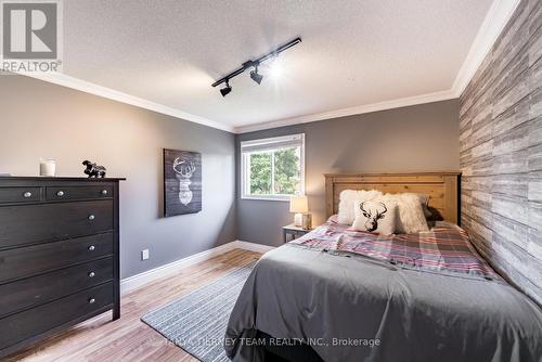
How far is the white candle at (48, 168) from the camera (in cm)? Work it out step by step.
Endpoints: (47, 159), (47, 176)
Physical size ≈ 13.7 cm
Size in the image = 176 − 159 = 17 px
Focal length ≈ 220 px
Depth = focal length × physical size / size in the image = 220 × 13.7 / 17 = 177.3 cm
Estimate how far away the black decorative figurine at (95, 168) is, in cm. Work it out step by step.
Endpoints: (81, 163), (106, 172)
Physical size ≈ 24.0 cm
Size in the image = √((106 − 81)² + (172 − 163)²) = 27 px
Depth = focal length × physical size / size in the image = 220 × 24.0 / 27 = 195.6 cm
